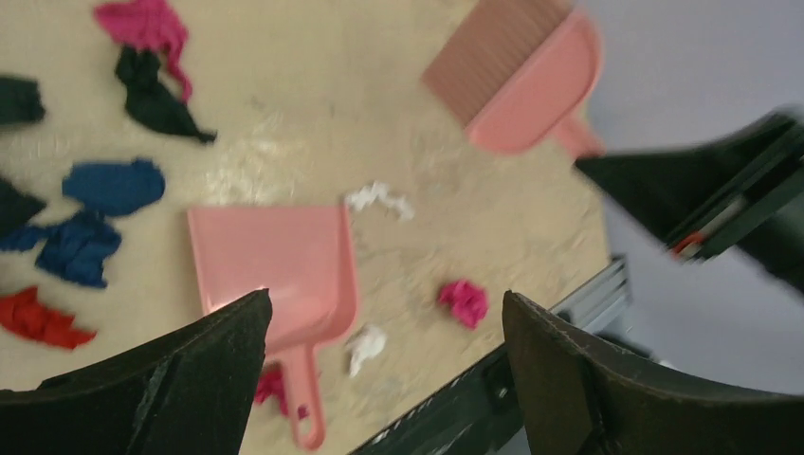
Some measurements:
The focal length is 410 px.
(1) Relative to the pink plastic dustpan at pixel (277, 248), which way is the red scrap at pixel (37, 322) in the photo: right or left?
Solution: left
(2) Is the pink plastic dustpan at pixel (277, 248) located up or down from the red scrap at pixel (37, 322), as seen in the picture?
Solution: up
